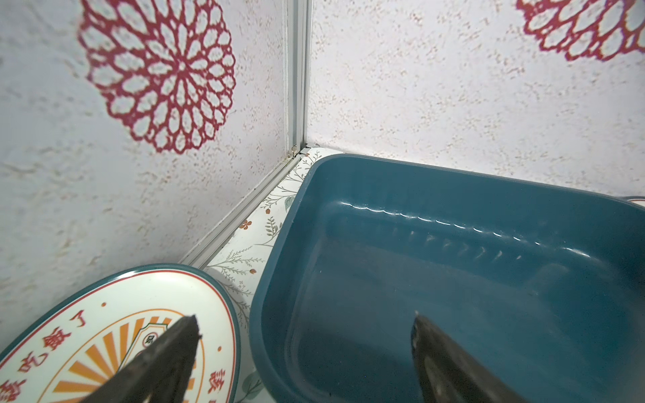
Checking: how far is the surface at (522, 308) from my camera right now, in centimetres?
21.0 cm
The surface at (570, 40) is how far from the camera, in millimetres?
280 mm
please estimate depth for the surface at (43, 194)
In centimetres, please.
17.0 cm
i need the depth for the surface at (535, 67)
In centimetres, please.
30.3 cm
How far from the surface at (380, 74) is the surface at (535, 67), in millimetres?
202 mm
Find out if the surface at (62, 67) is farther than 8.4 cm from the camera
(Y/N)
Y
